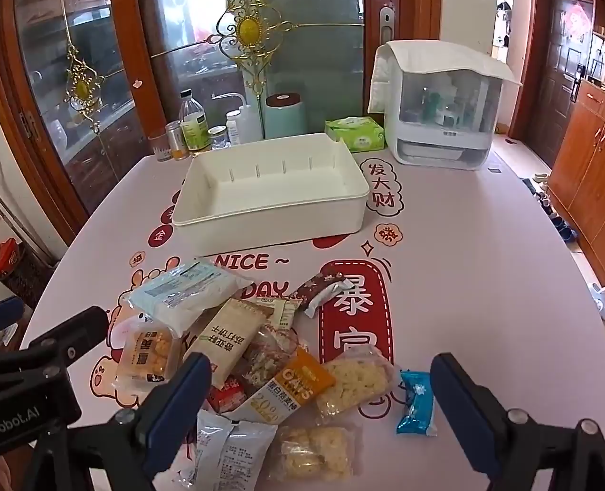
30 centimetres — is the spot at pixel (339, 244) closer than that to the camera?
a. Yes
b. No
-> b.
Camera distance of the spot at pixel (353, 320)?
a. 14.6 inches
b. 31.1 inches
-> a.
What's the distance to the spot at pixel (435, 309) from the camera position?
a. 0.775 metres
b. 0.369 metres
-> b.
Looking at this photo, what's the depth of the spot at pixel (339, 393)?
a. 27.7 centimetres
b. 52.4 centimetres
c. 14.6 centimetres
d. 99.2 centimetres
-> a.
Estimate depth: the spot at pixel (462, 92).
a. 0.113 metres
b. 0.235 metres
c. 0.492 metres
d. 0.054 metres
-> c.
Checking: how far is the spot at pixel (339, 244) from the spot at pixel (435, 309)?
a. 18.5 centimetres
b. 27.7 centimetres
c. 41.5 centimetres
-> a.
